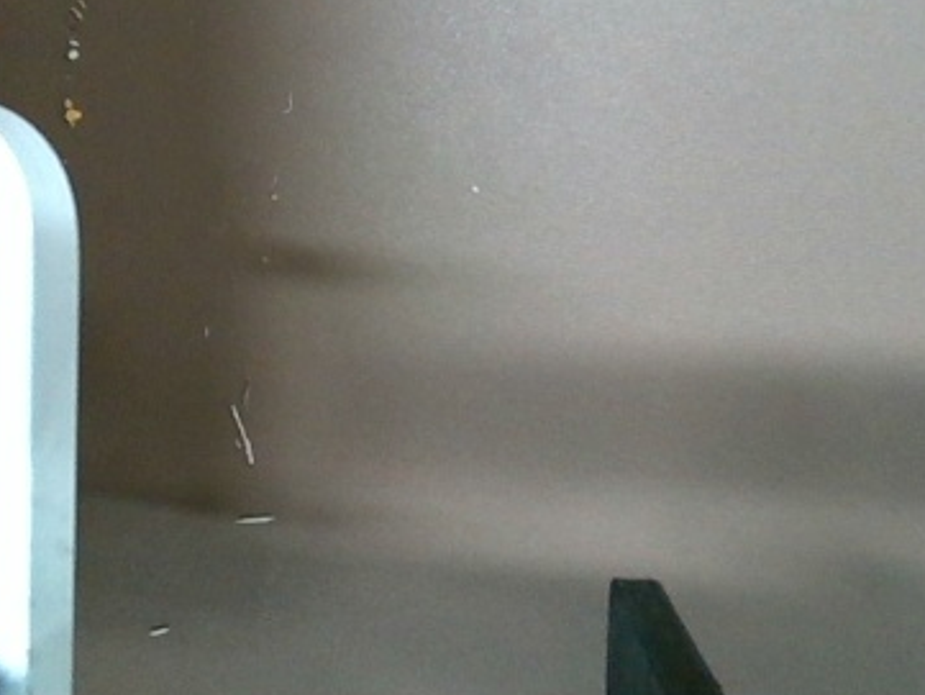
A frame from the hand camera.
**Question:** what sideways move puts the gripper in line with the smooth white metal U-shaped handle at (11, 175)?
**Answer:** Left: 3.6 cm

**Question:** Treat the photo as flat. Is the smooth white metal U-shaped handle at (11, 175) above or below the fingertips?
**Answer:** Above

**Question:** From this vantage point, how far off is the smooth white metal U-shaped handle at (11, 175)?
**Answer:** Approx. 12.5 cm

